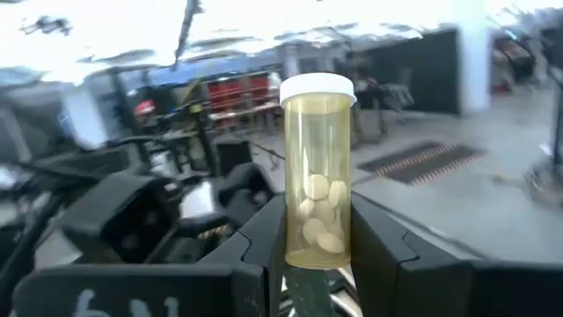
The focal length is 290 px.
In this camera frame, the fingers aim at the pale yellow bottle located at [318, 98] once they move up.
